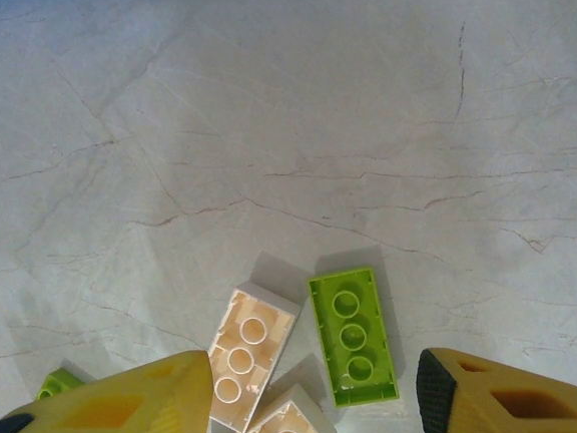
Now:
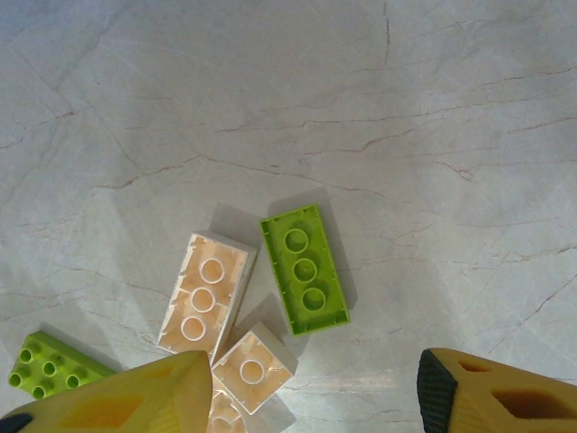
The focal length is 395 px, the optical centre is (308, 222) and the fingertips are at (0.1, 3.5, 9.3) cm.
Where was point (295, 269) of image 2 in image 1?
[342, 334]
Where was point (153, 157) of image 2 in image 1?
[195, 197]
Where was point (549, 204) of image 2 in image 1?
out of view
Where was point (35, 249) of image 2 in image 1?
[63, 282]
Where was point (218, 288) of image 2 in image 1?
[258, 348]
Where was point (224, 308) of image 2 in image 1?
[263, 371]
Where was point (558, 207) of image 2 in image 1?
out of view
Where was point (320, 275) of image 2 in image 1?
[368, 342]
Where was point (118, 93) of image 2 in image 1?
[163, 125]
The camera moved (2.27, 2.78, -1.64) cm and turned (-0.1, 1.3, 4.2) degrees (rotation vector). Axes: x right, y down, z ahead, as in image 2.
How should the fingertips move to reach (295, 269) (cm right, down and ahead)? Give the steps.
Match in image 1: (342, 334)
Lens distortion: small
With the camera's turn undone = (342, 334) rotated by (0.1, -1.3, -4.2) degrees = (341, 331)
Disparity in y = 331 - 269 = 62 px
Pixels from centre = 331 - 222 = 109 px
Depth = (focal length * move down - pixels from centre * move ahead) / disparity = (395 * 2.78 - 109 * (-1.64)) / 62 = (1098.1 - (-178.76)) / 62 = 1276.86 / 62 = 20.6 cm
Right of the camera = (x - centre x) * depth / focal length = (295 - 308) * 20.6 / 395 = -0.7 cm
Down from the camera = (y - centre y) * depth / focal length = (269 - 222) * 20.6 / 395 = 2.5 cm
From the fingertips = (right, down, depth) - fingertips = (-0.7, 2.5, 20.6) - (0.1, 3.5, 9.3) = (-0.8, -1.0, 11.3) cm
Would closing now pinch that exact spot? no
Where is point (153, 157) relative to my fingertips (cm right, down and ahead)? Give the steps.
Match in image 1: (195, 197)
Lens distortion: small
With the camera's turn undone = (195, 197) rotated by (0.1, -1.3, -4.2) degrees = (184, 205)
Disparity in y = 205 - 157 = 48 px
Pixels from centre = 205 - 222 = -17 px
Depth = (focal length * move down - pixels from centre * move ahead) / disparity = (395 * 2.78 - (-17) * (-1.64)) / 48 = (1098.1 - 27.88) / 48 = 1070.22 / 48 = 22.3 cm
Right of the camera = (x - centre x) * depth / focal length = (153 - 308) * 22.3 / 395 = -8.8 cm
Down from the camera = (y - centre y) * depth / focal length = (157 - 222) * 22.3 / 395 = -3.7 cm
From the fingertips = (right, down, depth) - fingertips = (-8.8, -3.7, 22.3) - (0.1, 3.5, 9.3) = (-8.9, -7.2, 13.0) cm
Would closing now pinch that exact spot? no
